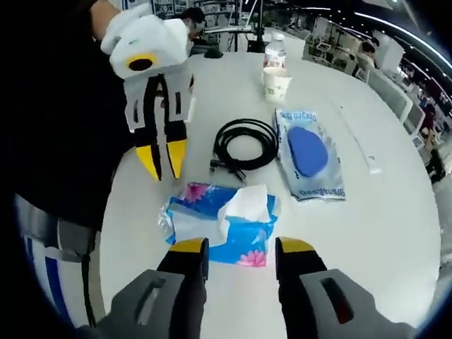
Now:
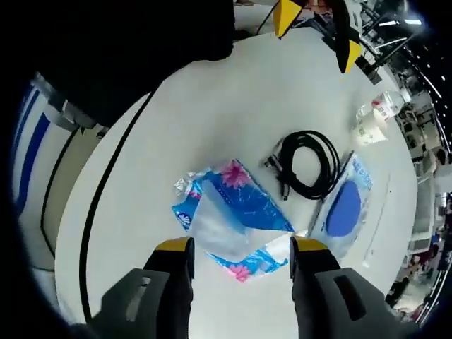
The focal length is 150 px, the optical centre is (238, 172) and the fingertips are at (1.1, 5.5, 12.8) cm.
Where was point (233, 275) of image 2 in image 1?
[247, 265]
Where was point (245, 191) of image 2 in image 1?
[207, 195]
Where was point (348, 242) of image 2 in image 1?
[335, 168]
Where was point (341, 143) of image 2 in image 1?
[262, 111]
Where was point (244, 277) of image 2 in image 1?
[263, 261]
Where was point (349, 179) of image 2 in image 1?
[289, 128]
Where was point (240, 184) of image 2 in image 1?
[202, 194]
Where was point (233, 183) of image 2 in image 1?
[196, 197]
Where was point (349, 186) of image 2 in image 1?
[294, 132]
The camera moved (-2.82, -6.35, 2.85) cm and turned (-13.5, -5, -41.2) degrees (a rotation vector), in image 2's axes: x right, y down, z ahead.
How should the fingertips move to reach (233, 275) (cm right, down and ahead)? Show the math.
Same point in image 1: (247, 265)
Lens distortion: too large to triangulate
Depth by eye ≈ 16.7 cm
Right of the camera ≈ -0.7 cm
Down from the camera ≈ 13.9 cm
Offset = (right, down, depth) − fingertips = (-0.7, 13.9, 16.7) − (1.1, 5.5, 12.8) = (-1.8, 8.4, 3.9) cm
Between the fingers? no
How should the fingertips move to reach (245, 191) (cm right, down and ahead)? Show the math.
Same point in image 1: (207, 195)
Lens distortion: small
Corrected for the turn = (207, 195) rotated by (13.5, 5, 41.2) degrees = (224, 141)
Shift in y = 141 − 191 = -50 px
Pixels from centre = 141 − 172 = -31 px
Depth = (focal length × move down − pixels from centre × move ahead) ÷ shift = (150 × (-6.35) − (-31) × 2.85) ÷ (-50) = (-952.5 − (-88.35)) ÷ (-50) = -864.15 ÷ (-50) = 17.3 cm
Right of the camera = (x − centre x) × depth ÷ focal length = (245 − 238) × 17.3 ÷ 150 = 0.8 cm
Down from the camera = (y − centre y) × depth ÷ focal length = (191 − 172) × 17.3 ÷ 150 = 2.2 cm
Offset = (right, down, depth) − fingertips = (0.8, 2.2, 17.3) − (1.1, 5.5, 12.8) = (-0.3, -3.3, 4.5) cm
Between the fingers? no
